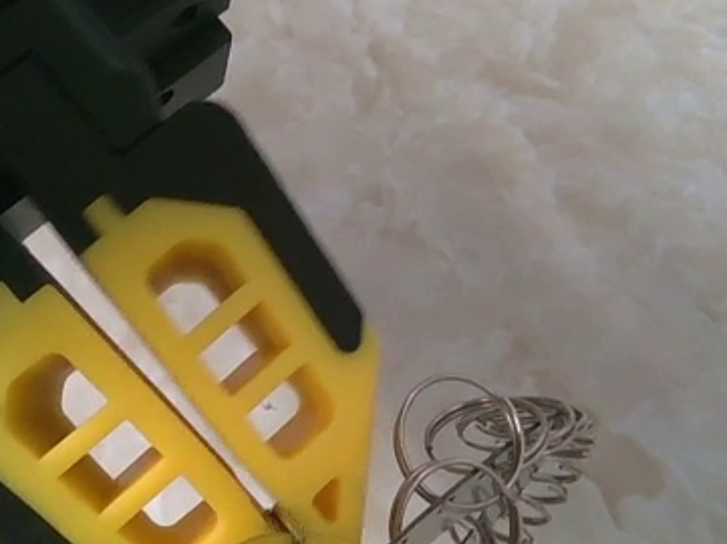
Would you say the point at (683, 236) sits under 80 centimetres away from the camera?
yes
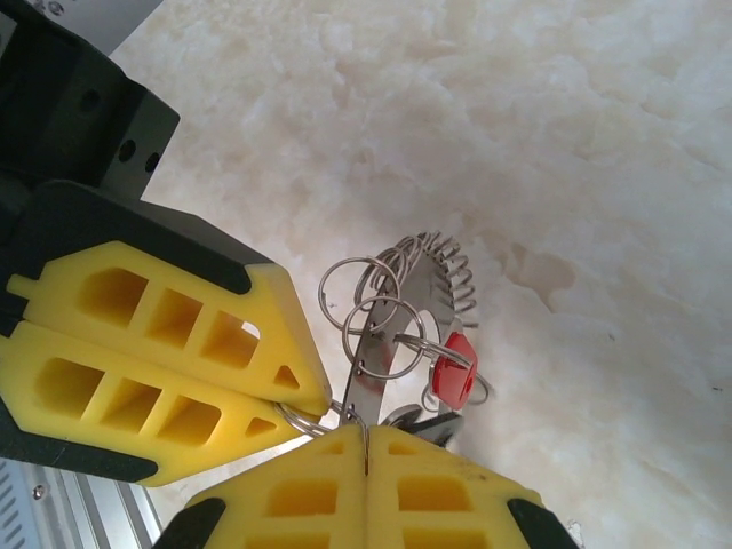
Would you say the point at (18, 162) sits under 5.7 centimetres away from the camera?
no
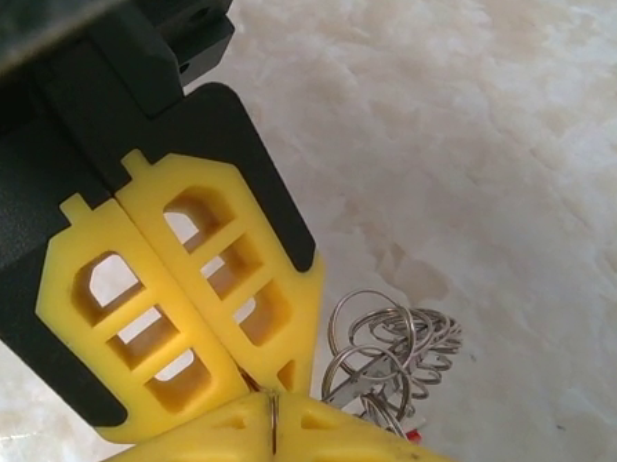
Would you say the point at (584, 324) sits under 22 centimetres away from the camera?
no
